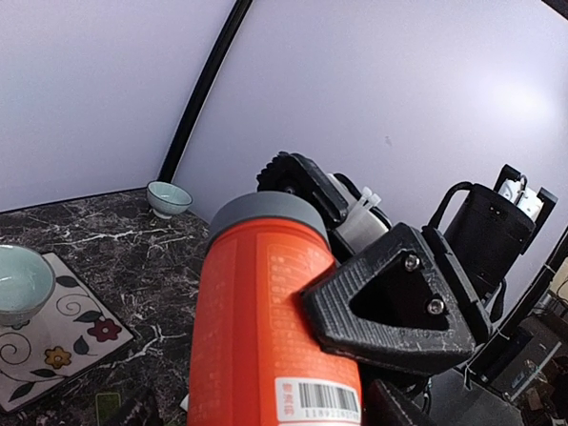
If you read the photo like a line of English text, does the floral tray located at (22, 361) come after or before the middle?
=> Before
Is the sign of range_to(the grey cap located at (265, 204)) minus range_to(the orange bottle located at (270, 395)) positive or negative?
=> Positive
Which way does the floral tray located at (22, 361) travel if it's shoved inward, toward the photo's middle, left or right?
=> Right
